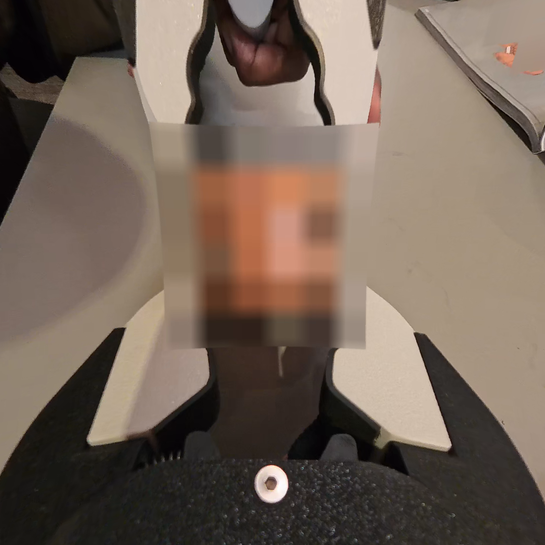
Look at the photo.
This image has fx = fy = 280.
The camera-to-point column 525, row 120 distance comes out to 22.3 centimetres.
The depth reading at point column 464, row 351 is 15.8 centimetres.
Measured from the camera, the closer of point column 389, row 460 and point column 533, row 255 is point column 389, row 460.
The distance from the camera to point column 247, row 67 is 16.6 centimetres.
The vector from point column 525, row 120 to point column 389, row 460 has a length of 28.3 centimetres.
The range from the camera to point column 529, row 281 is 17.8 centimetres.
